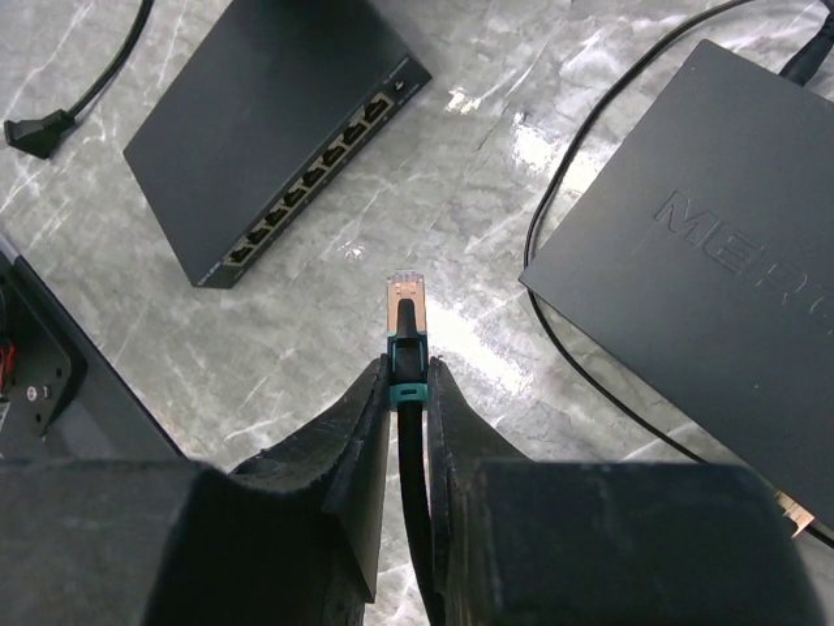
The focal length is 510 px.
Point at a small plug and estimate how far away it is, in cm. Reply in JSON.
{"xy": [35, 137], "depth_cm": 34.8}
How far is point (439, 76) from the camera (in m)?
0.233
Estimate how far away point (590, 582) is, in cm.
2.9
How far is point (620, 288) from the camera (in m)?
0.174
